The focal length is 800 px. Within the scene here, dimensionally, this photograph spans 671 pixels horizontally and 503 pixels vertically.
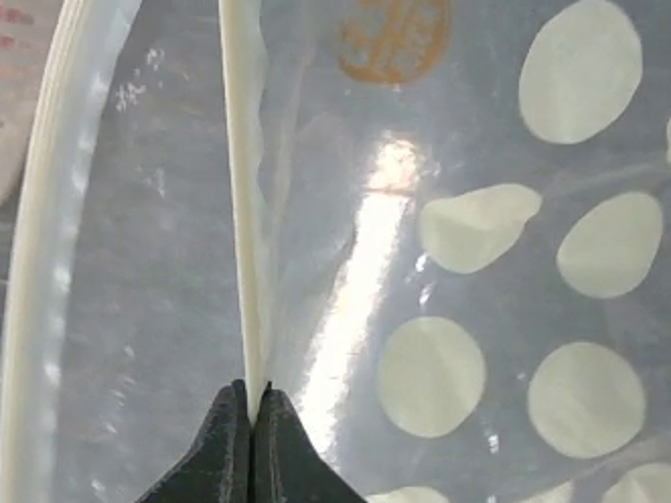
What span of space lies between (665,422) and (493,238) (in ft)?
0.29

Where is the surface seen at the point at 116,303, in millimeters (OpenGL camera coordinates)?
(-101, -24, -358)

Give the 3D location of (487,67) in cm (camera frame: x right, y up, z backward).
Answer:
(5.4, 6.6, -29.4)

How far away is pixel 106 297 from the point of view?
358 millimetres

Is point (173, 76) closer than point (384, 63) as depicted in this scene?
No

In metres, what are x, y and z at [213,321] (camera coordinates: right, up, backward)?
(-0.054, -0.031, -0.348)

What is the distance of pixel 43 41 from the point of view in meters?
0.34

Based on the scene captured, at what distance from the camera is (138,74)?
32.9 centimetres

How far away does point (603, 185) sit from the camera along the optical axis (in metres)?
0.29

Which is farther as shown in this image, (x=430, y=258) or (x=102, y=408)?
(x=102, y=408)

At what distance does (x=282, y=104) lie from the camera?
300 mm

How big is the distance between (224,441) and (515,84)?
0.22m

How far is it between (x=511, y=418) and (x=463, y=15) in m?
0.15

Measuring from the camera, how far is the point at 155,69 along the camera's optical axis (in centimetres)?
32.9

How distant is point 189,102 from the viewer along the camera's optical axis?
33.1 centimetres

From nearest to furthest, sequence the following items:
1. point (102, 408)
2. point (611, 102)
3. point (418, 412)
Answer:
point (611, 102) < point (418, 412) < point (102, 408)

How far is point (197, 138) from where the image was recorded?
0.34m

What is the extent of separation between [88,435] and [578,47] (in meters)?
0.28

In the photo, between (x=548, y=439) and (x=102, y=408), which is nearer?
(x=548, y=439)

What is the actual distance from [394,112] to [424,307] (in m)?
0.07

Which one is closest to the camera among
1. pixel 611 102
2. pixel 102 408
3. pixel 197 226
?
pixel 611 102

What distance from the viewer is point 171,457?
368 mm

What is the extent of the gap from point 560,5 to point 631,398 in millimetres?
142
